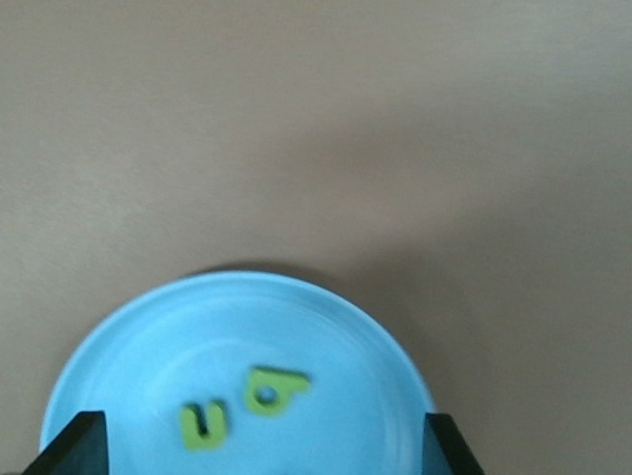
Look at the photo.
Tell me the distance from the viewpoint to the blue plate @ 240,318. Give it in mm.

About 278mm.

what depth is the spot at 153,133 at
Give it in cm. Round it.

About 27cm.

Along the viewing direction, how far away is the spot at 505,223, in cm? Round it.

About 29cm.

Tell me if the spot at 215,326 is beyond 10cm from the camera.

Yes.

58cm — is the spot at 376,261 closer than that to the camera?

Yes.

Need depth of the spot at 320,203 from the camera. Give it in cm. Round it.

About 28cm.

